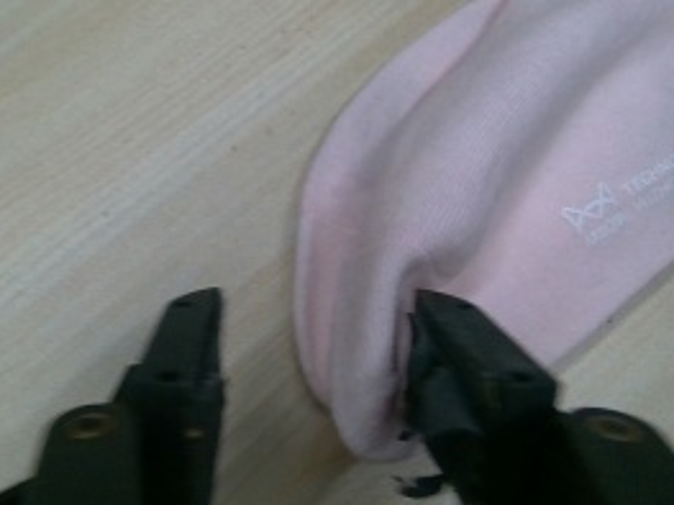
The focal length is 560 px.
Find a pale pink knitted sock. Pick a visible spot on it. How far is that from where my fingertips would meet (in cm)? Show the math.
Where the fingertips would meet: at (316, 344), depth ≈ 11.4 cm
Pale pink knitted sock: at (572, 126), depth ≈ 12.0 cm
Forward = object depth − fingertip depth = 12.0 − 11.4 = 0.6 cm
Right of the fingertips ≈ 5.6 cm
Down from the fingertips ≈ -4.7 cm
Distance = √(forward² + right² + down²) = √(0.6² + 5.6² + (-4.7)²) = 7.3 cm
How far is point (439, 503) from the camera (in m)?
0.118
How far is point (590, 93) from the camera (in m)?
0.124
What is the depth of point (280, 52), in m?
0.141
